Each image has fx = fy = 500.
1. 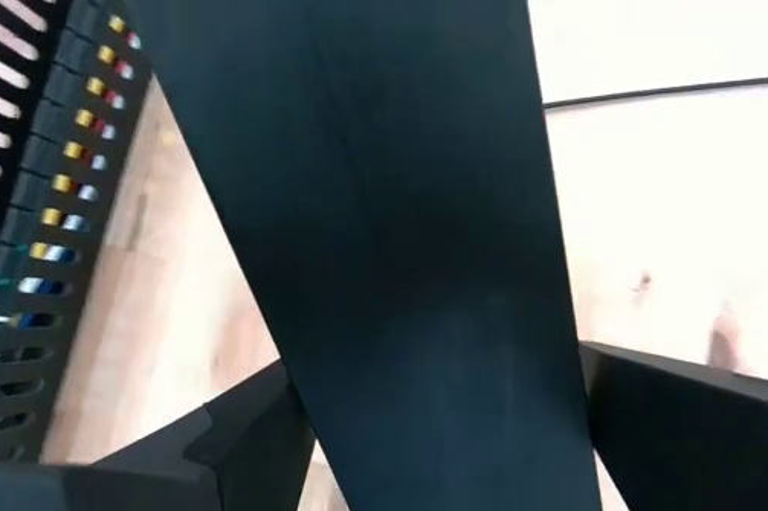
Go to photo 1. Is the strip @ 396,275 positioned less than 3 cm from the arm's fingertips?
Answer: No
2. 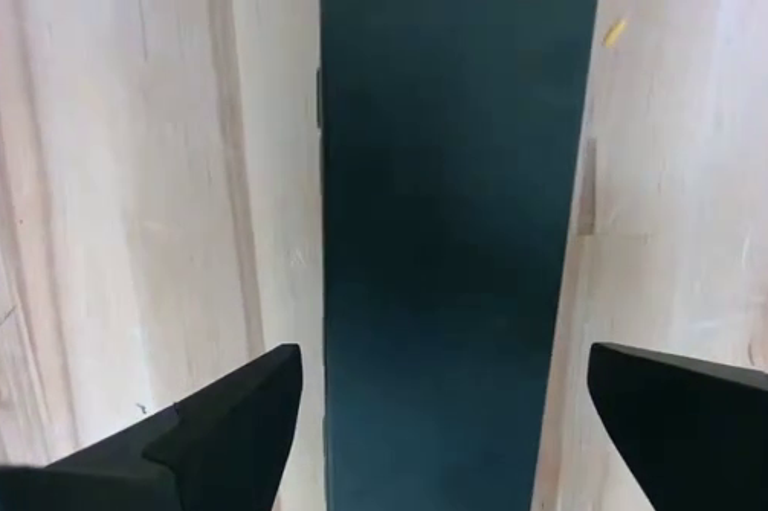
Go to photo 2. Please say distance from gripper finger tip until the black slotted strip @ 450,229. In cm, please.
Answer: 2.9
